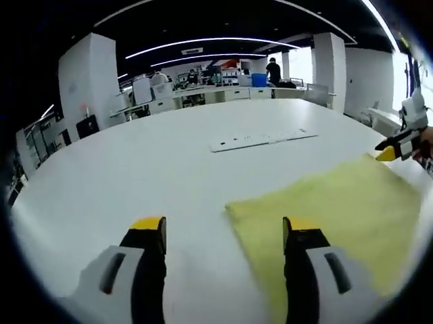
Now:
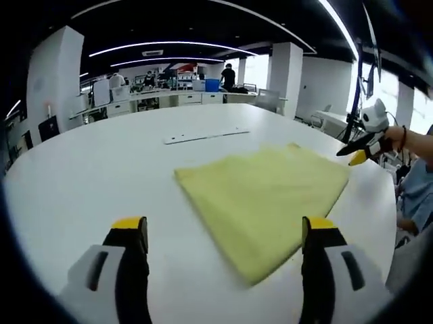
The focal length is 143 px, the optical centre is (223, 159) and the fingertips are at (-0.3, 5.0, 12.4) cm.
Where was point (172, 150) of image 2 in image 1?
[222, 160]
